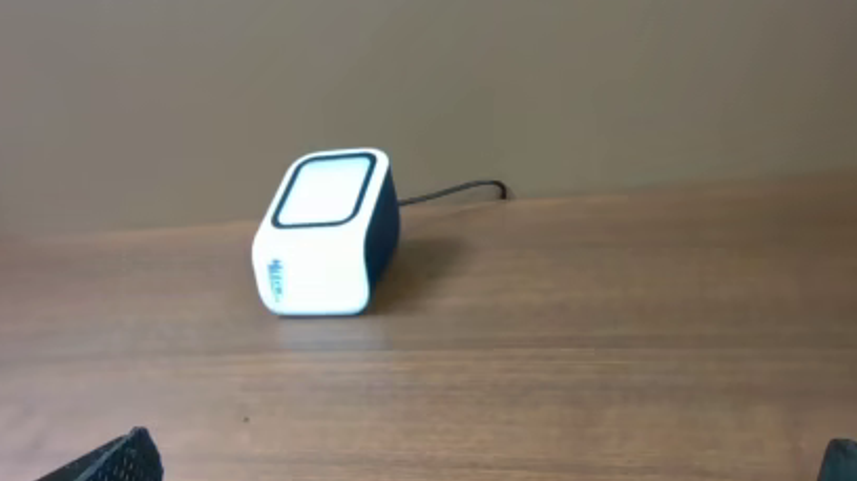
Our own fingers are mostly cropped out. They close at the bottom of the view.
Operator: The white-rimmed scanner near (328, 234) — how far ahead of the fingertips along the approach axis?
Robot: About 36.4 centimeters.
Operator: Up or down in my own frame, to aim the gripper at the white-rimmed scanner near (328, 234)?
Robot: Down.
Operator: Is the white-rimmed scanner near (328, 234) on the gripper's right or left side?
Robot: Left.
